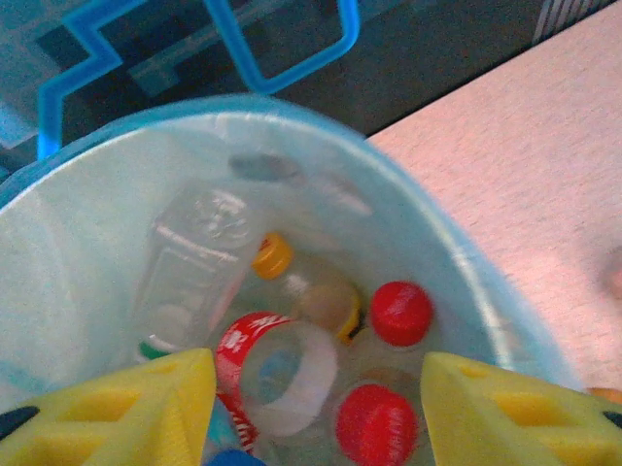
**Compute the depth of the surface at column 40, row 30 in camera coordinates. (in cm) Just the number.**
28.0

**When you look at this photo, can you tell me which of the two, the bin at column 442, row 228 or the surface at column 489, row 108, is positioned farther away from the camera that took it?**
surface at column 489, row 108

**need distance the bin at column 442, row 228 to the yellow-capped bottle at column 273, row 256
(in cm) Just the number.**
14.8

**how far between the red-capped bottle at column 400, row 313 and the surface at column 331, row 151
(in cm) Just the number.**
8.1

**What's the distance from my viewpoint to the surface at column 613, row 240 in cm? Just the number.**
39.2

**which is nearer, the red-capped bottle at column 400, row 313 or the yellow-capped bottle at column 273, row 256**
red-capped bottle

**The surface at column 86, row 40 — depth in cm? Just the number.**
29.7

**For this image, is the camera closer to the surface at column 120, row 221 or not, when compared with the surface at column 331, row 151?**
Nope.

